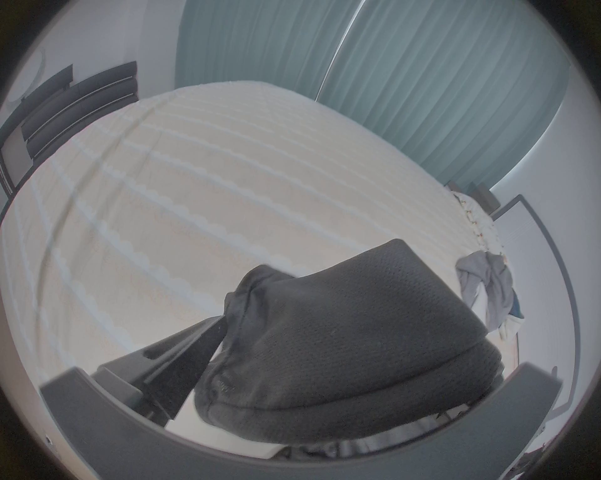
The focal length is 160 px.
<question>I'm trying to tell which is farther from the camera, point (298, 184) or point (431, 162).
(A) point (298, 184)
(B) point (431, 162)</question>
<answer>(B) point (431, 162)</answer>
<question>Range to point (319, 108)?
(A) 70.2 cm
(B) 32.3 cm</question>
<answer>(A) 70.2 cm</answer>
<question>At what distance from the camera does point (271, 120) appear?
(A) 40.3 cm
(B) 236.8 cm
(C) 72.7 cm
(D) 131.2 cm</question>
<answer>(A) 40.3 cm</answer>
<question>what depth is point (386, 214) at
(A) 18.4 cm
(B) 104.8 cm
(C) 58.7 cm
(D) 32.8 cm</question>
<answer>(D) 32.8 cm</answer>
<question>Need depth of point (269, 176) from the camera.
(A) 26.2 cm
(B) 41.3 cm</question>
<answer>(A) 26.2 cm</answer>
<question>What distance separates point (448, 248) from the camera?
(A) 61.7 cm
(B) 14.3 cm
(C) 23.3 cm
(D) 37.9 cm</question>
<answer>(D) 37.9 cm</answer>
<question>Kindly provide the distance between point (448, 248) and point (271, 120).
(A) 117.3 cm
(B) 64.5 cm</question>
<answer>(B) 64.5 cm</answer>
